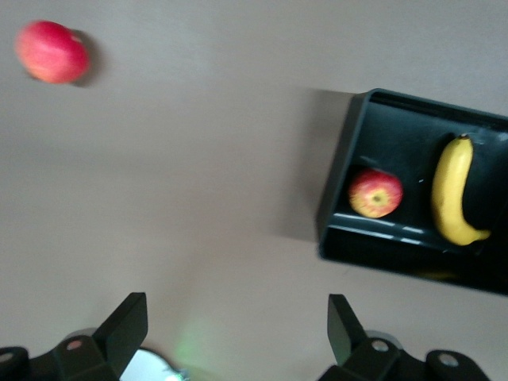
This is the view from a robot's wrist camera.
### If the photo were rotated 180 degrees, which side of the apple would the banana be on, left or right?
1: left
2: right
1

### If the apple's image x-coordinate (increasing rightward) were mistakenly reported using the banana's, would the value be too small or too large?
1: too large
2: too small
1

